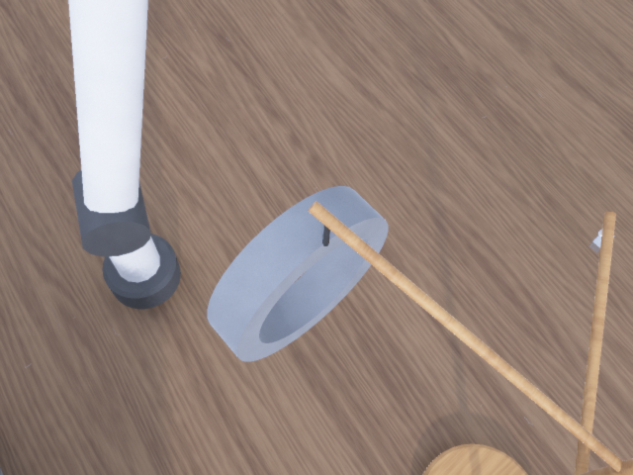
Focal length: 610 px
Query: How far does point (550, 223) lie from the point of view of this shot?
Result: Point (550, 223) has a depth from the camera of 64.8 centimetres.
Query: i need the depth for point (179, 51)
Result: Point (179, 51) lies at roughly 74.3 centimetres from the camera.
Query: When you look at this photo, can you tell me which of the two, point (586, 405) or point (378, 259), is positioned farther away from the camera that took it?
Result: In this photo, of point (586, 405) and point (378, 259), the more distant one is point (586, 405).
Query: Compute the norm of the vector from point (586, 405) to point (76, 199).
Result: The straight-line distance between point (586, 405) and point (76, 199) is 38.2 centimetres.
